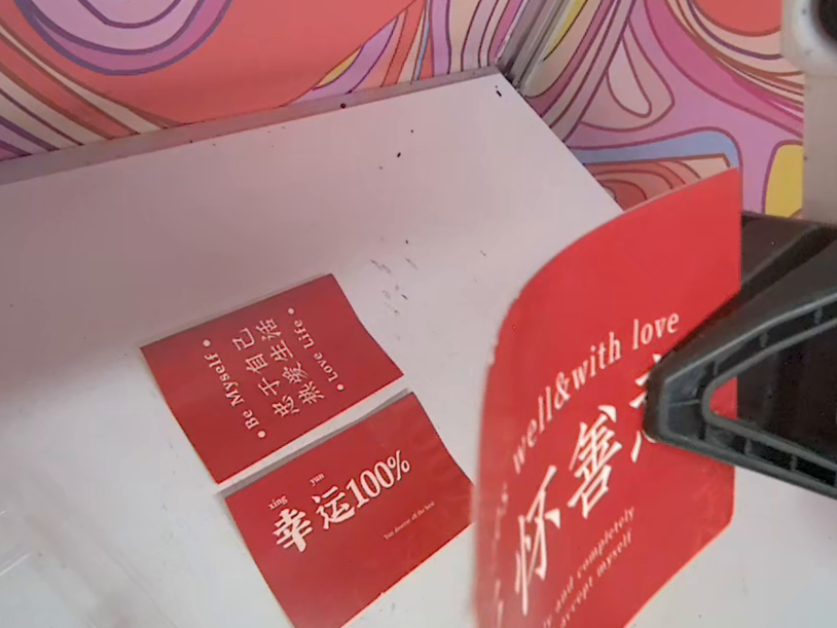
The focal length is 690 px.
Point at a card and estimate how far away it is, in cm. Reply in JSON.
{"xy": [603, 509], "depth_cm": 15.2}
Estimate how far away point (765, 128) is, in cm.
67.4
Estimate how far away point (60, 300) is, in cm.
42.2
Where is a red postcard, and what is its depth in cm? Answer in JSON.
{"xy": [260, 372], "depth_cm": 45.5}
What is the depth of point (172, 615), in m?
0.35
